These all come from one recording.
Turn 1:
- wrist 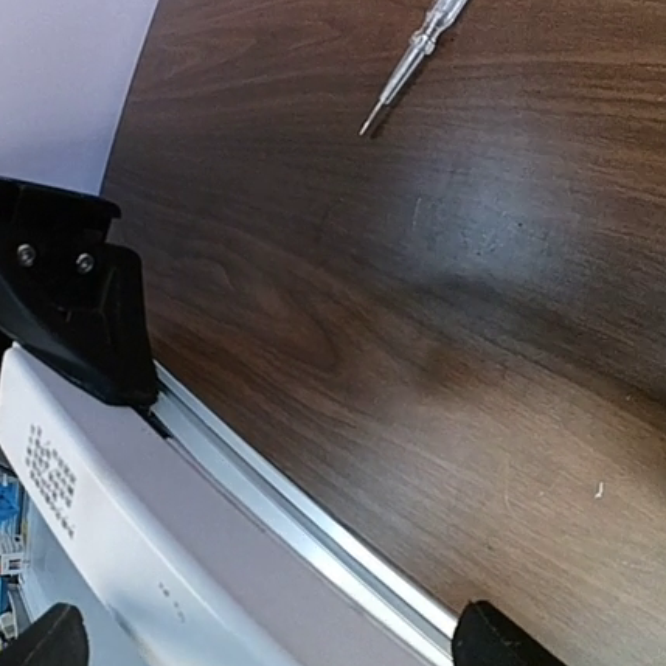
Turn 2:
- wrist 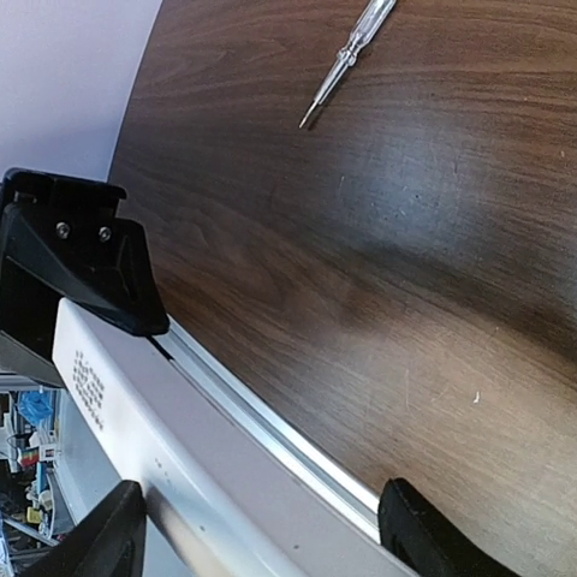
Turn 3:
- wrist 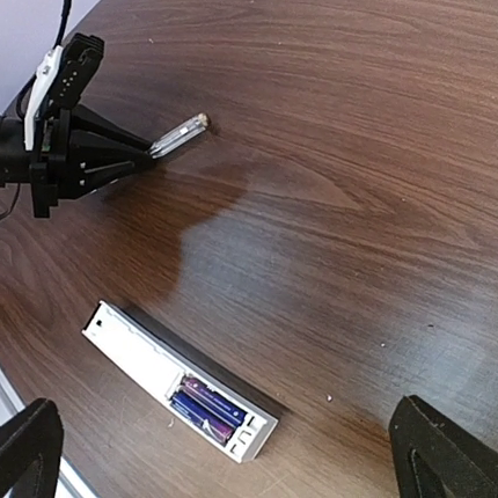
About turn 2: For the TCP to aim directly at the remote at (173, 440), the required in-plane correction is 2.0 cm left and 2.1 cm up.
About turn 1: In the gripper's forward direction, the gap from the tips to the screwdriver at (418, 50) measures 22.1 cm.
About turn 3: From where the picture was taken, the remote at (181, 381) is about 22.1 cm away.
